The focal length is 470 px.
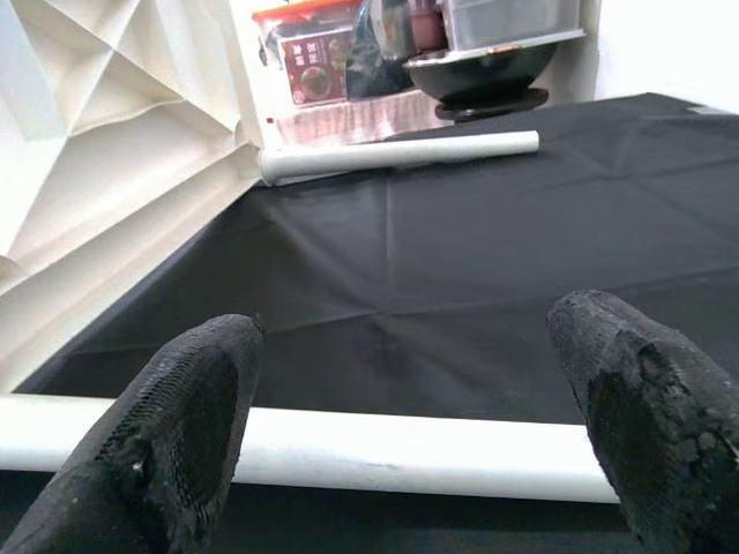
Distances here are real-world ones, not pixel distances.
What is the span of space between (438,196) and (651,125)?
0.325 m

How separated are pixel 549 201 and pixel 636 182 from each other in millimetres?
86

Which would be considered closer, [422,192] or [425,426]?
[425,426]

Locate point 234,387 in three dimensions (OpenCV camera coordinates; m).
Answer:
(-0.024, 0.021, 0.084)

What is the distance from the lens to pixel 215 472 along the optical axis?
0.246 ft

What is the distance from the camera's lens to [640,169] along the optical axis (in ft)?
1.533

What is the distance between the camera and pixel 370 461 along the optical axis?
17.2 centimetres

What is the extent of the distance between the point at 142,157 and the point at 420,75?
0.854 m

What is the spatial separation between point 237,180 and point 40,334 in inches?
11.90

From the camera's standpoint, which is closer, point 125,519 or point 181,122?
point 125,519

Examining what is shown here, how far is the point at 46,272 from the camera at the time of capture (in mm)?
278

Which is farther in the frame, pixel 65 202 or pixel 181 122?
pixel 181 122

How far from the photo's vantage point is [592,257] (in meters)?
0.326

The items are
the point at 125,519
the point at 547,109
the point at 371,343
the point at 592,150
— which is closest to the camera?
the point at 125,519

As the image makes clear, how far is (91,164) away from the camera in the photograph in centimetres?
31.8

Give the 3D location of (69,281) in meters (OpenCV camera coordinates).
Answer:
(-0.189, 0.005, 0.295)

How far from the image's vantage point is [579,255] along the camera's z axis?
33.1cm

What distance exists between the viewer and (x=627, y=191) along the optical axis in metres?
0.422

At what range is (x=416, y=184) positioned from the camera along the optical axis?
539 millimetres

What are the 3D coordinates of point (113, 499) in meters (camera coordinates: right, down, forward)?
(-0.031, 0.027, 0.056)

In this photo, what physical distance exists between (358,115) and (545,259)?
111.5cm

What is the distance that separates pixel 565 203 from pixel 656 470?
39.1 centimetres

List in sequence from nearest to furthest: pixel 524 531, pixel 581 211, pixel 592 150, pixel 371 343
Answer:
pixel 524 531
pixel 371 343
pixel 581 211
pixel 592 150
